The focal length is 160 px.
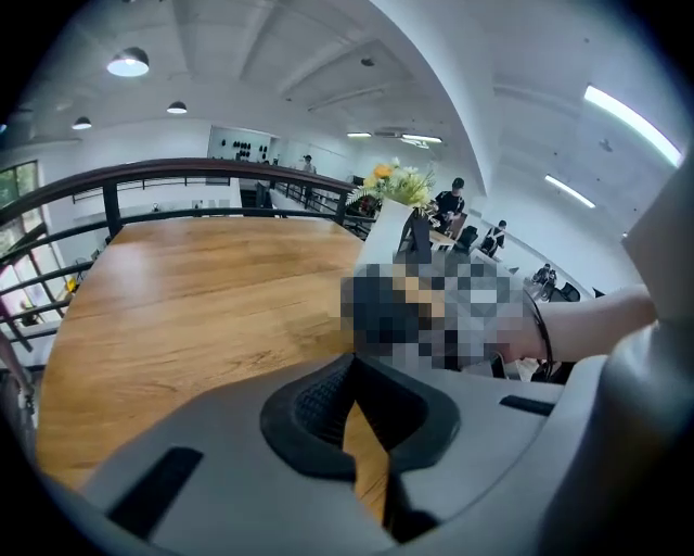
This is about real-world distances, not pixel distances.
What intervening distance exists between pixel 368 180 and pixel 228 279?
1.291 feet

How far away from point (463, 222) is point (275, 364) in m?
6.047

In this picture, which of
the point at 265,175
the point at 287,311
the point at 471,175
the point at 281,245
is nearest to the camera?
the point at 287,311

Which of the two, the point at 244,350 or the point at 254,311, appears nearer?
the point at 244,350

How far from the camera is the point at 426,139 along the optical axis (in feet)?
10.963

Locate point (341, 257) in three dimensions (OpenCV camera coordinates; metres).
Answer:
(-0.027, -0.064, 0.585)

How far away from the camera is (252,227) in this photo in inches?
22.22

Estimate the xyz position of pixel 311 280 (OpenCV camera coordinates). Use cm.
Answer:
(-9.7, 1.4, 42.1)

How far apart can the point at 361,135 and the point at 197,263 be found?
660.2 centimetres

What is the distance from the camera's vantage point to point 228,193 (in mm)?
3721

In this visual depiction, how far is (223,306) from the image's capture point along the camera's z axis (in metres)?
0.265

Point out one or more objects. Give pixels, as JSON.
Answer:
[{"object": "table", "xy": [183, 305]}]

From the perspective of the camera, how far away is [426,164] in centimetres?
442.0

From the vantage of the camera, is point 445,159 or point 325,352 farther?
point 445,159

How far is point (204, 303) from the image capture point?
0.251 meters

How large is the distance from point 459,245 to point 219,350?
5.797m

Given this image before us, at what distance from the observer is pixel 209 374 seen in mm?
168

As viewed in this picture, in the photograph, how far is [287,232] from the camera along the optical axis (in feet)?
2.027
